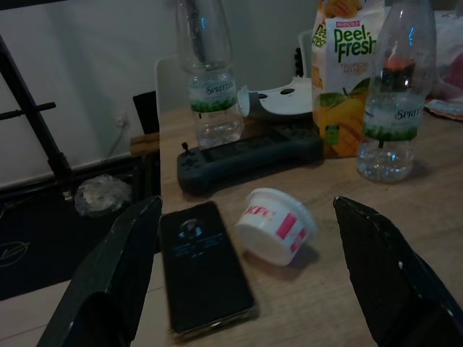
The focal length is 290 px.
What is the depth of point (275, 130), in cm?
44.4
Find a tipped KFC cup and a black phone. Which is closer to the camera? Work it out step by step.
Tipped KFC cup: at (277, 225), depth: about 23.8 cm
Black phone: at (205, 263), depth: about 26.7 cm
Compare the depths: 23.8 < 26.7
Closer: tipped KFC cup
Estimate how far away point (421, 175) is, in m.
0.362
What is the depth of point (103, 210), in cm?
143.9
